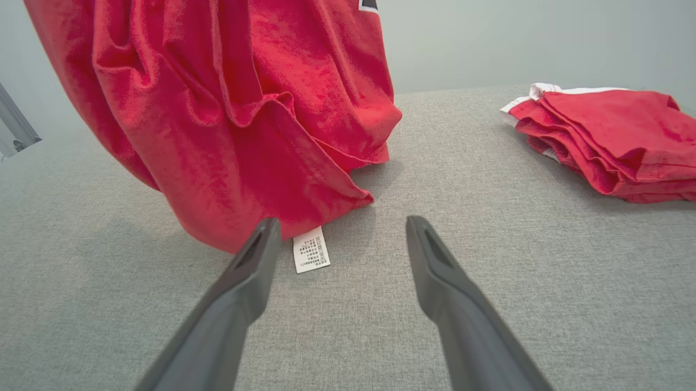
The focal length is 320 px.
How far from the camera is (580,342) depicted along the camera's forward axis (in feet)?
0.610

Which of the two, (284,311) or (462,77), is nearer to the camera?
(284,311)

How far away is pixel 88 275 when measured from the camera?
0.252 meters

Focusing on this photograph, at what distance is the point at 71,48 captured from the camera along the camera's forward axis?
13.2 centimetres

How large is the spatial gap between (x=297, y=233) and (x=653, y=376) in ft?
0.749

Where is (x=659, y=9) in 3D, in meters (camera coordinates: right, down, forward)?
(0.647, -0.386, 0.653)

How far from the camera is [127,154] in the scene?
16.1cm

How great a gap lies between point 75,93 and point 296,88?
4.55 inches

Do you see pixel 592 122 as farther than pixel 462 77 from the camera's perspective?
No

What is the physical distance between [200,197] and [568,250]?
9.85 inches

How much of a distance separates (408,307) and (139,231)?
0.817 ft

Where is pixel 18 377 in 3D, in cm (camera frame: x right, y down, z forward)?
(-23.7, 13.1, 20.1)

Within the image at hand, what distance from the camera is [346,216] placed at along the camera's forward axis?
27.1 centimetres

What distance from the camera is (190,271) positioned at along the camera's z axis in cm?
24.4

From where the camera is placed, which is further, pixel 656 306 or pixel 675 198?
pixel 675 198

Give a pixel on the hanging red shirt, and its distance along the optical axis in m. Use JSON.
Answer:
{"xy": [229, 100], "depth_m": 0.160}

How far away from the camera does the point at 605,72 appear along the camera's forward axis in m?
0.738

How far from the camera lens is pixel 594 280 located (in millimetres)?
212
